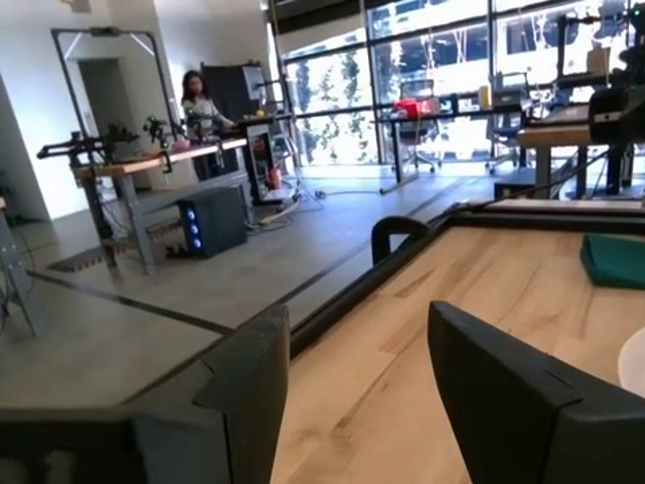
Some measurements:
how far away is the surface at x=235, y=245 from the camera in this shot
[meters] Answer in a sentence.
The distance between the lens and the surface at x=235, y=245 is 3.508 meters.
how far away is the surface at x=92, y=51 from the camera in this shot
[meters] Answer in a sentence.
The distance between the lens and the surface at x=92, y=51 is 4.398 meters.
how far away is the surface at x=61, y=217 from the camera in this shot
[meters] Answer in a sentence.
The distance between the lens and the surface at x=61, y=217 is 4.684 meters.
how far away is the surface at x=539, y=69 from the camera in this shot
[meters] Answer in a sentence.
The distance between the lens and the surface at x=539, y=69 is 3.811 meters.
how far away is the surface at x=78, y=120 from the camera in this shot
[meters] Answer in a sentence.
The distance between the lens and the surface at x=78, y=120 is 4.329 meters.
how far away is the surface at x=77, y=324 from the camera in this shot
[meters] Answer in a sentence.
The distance between the lens and the surface at x=77, y=324 is 2.528 meters.
